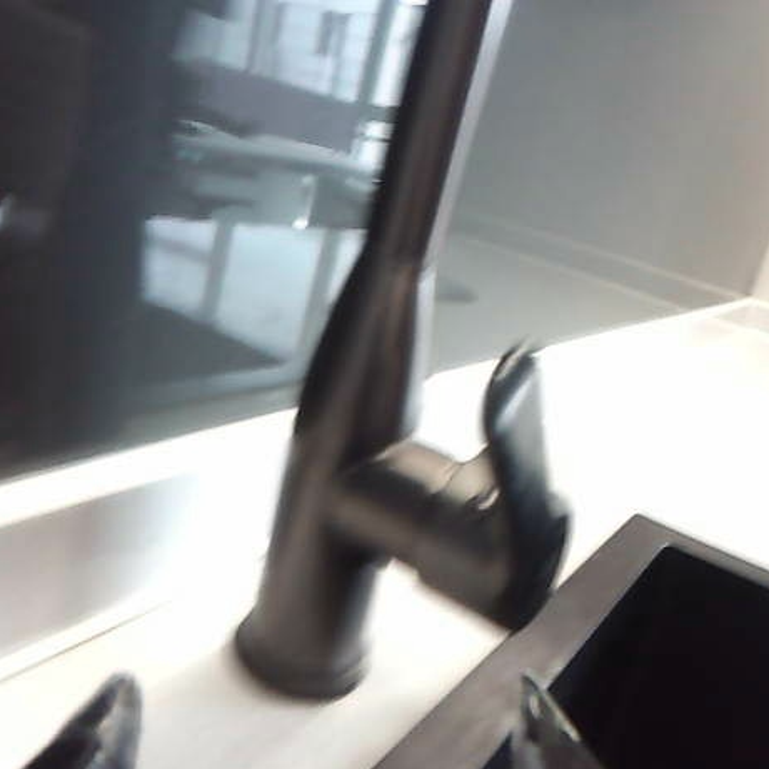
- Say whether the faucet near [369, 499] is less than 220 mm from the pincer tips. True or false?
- true
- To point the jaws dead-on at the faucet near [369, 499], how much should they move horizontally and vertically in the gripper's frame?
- left: 1 mm and down: 52 mm
